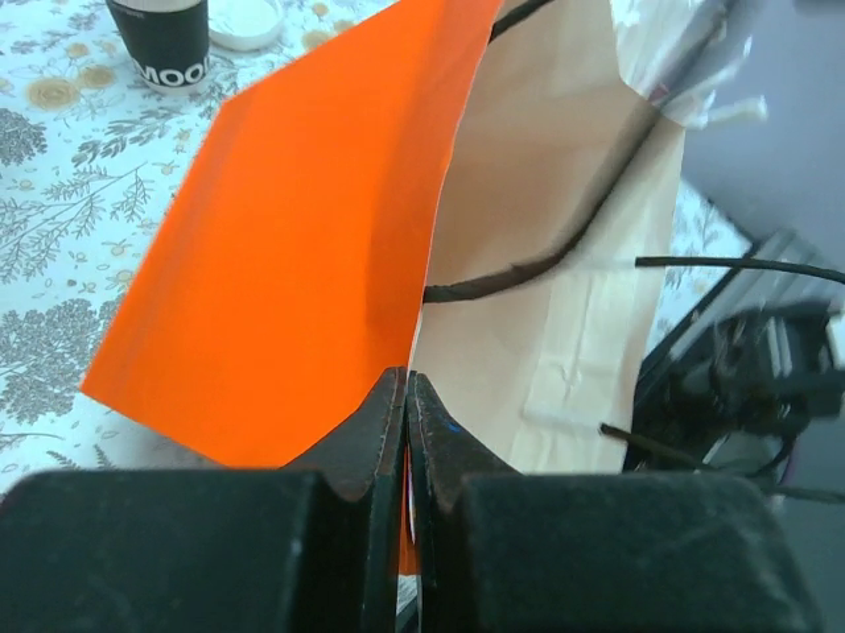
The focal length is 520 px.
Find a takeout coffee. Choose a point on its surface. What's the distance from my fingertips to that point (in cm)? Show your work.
Where the fingertips would meet: pixel (407, 383), depth ≈ 14.9 cm
Takeout coffee: pixel (165, 32), depth ≈ 42.0 cm
Forward = object depth − fingertip depth = 42.0 − 14.9 = 27.1 cm
Right of the fingertips ≈ -20.1 cm
Down from the fingertips ≈ -25.5 cm
Straight-line distance = √(forward² + right² + down²) = √(27.1² + (-20.1)² + (-25.5)²) = 42.3 cm
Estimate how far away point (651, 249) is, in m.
0.233
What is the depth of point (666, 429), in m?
0.448
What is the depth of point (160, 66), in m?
0.451
